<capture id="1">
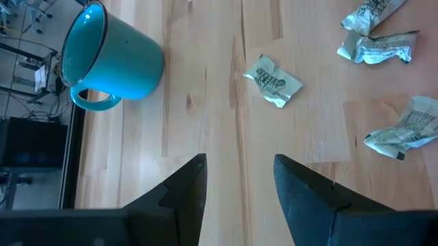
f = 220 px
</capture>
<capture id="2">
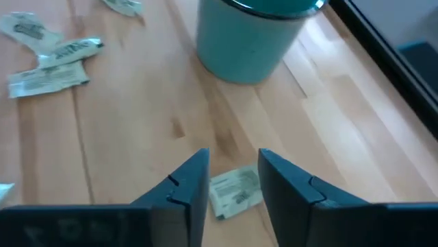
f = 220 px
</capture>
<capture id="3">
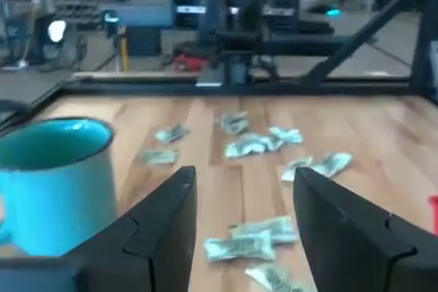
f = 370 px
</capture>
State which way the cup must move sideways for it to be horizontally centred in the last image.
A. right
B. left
A
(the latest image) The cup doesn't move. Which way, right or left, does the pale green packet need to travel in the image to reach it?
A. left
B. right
A
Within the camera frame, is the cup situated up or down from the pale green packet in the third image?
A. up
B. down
A
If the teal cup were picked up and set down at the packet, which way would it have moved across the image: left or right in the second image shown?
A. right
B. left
B
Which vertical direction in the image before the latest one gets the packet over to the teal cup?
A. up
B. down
A
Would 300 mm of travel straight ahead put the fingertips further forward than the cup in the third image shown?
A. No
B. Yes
B
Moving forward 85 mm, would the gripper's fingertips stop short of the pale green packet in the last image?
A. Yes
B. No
A
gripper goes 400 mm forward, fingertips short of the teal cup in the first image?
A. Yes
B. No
B
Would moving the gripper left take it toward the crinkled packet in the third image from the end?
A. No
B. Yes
A
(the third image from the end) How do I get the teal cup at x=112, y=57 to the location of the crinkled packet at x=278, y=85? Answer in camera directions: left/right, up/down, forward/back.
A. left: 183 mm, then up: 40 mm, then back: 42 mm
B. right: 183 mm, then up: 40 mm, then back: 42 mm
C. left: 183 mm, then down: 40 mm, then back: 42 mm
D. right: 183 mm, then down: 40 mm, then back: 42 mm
D
